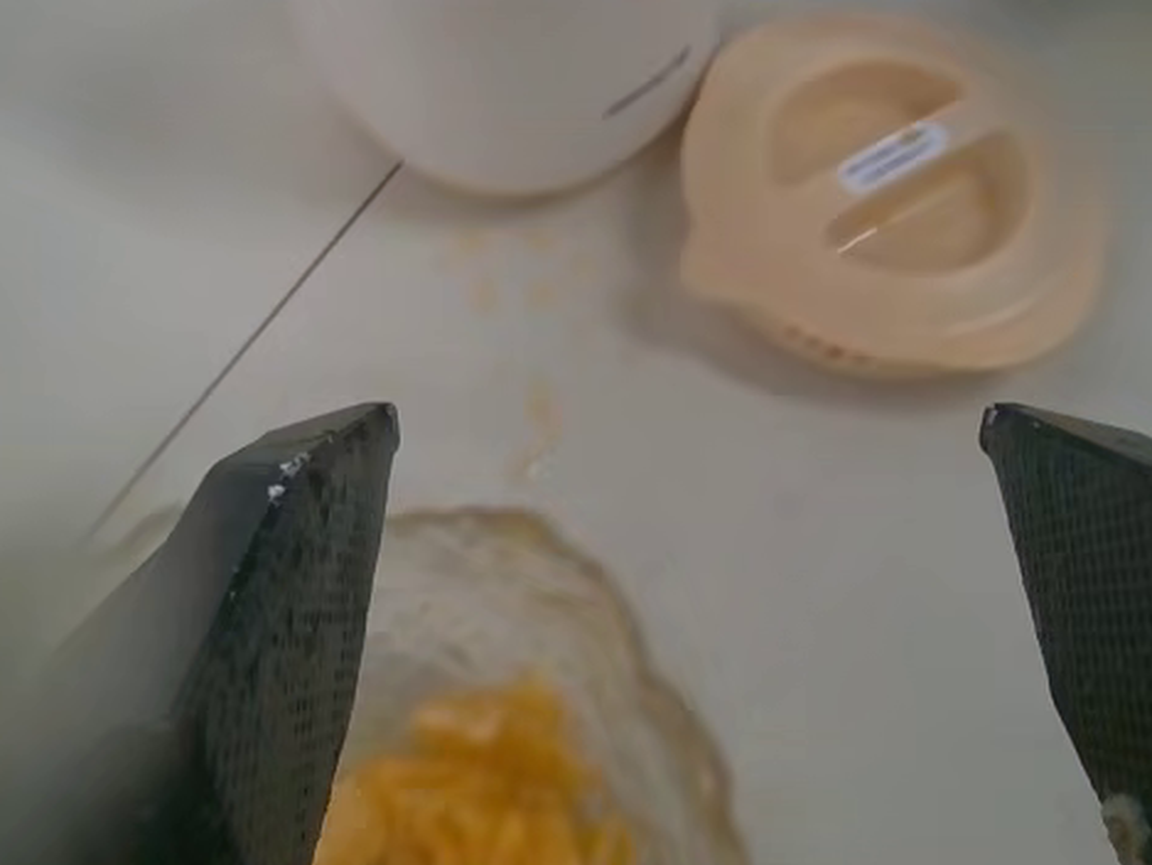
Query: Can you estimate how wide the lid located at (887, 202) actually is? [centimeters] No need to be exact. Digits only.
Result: 12
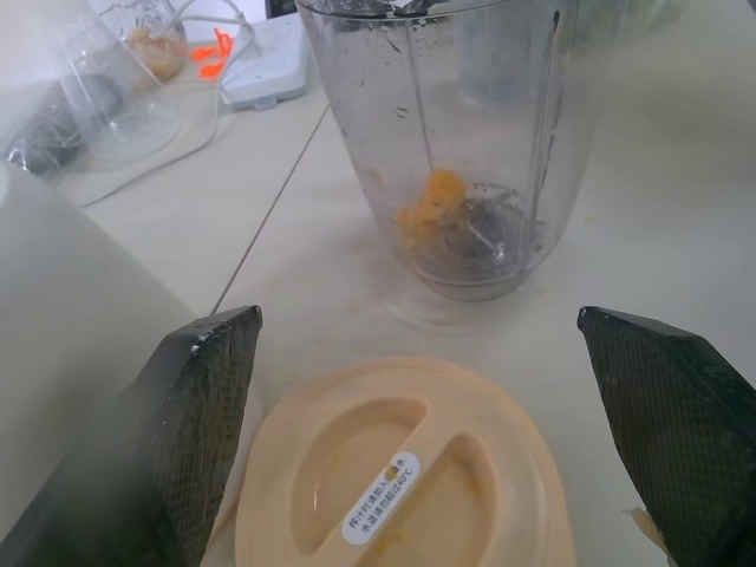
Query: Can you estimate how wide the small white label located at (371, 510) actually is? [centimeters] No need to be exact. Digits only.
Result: 1
